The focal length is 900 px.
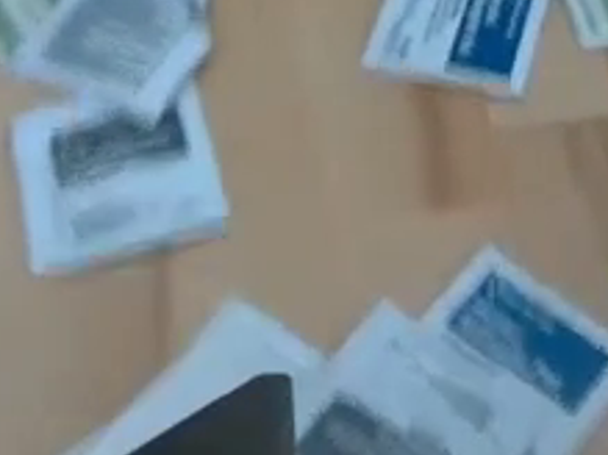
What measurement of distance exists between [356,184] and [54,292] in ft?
0.275

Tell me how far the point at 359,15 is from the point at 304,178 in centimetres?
6.5

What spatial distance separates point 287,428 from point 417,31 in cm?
20.8

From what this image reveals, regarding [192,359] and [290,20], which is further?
[290,20]

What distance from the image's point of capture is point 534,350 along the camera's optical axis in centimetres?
21.9

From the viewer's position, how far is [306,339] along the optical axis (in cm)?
22.7

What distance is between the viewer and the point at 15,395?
8.93 inches

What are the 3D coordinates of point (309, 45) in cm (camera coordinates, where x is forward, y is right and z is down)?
(28.2, 0.3, -5.6)

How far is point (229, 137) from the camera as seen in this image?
265mm

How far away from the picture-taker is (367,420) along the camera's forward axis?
0.213 meters

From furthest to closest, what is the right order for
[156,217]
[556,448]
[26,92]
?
1. [26,92]
2. [156,217]
3. [556,448]

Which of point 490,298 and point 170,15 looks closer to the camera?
point 490,298

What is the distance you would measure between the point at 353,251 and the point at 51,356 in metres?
0.080

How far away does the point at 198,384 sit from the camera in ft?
0.727

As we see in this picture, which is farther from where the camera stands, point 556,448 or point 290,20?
point 290,20

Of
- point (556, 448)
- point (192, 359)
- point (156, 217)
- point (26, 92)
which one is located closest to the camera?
point (556, 448)

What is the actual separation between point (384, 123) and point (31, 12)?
11.8 centimetres

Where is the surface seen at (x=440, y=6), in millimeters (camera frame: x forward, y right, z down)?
(287, 44, -71)

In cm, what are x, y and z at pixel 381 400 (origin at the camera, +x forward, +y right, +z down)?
(21.5, 1.9, 4.2)

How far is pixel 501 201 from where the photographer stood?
9.64 inches

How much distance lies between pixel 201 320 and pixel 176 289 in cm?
1.1

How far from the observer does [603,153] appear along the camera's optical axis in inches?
9.88

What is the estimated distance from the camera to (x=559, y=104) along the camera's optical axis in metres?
0.262
